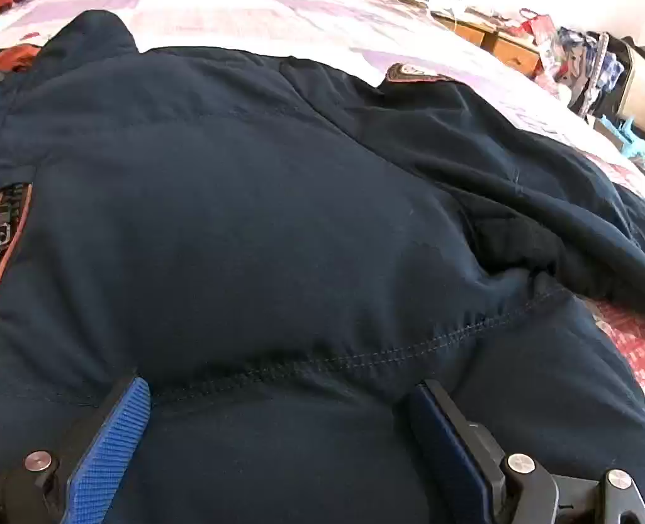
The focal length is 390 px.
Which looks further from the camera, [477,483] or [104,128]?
[104,128]

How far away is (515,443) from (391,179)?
0.119 m

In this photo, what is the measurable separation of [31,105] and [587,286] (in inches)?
12.65

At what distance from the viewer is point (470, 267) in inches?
5.74

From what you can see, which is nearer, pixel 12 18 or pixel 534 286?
pixel 534 286

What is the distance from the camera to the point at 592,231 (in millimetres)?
158

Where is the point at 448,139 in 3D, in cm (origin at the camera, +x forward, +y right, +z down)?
(19.7, 6.9, -6.7)

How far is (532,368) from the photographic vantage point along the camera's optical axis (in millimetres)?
119

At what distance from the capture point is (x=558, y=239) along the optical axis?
0.162 m

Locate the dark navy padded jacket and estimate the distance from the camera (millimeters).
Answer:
(268, 206), 138 millimeters

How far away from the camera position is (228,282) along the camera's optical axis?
4.48 inches

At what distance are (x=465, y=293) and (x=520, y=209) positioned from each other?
6.6 cm

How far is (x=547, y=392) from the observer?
112 mm

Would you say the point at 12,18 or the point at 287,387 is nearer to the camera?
the point at 287,387

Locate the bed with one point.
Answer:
[268,5]

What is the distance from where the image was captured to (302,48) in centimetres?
42.8

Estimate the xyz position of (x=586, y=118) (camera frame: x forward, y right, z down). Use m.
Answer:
(1.890, 1.660, -0.901)

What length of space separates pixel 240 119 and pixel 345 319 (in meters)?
0.122

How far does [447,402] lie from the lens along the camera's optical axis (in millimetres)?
94
